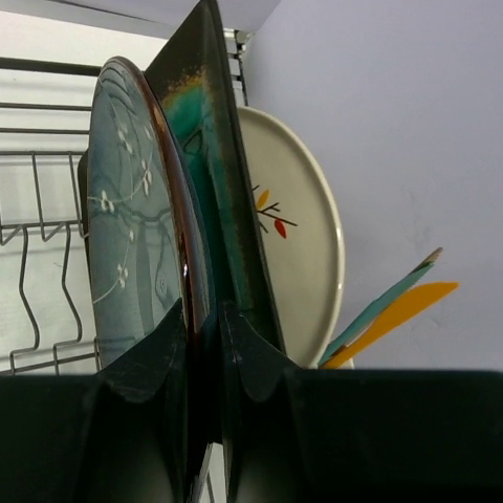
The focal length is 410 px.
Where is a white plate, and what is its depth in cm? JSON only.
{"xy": [300, 225], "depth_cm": 23.4}
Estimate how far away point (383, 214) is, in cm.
34.8
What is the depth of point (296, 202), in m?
0.235
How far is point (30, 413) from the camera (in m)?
0.032
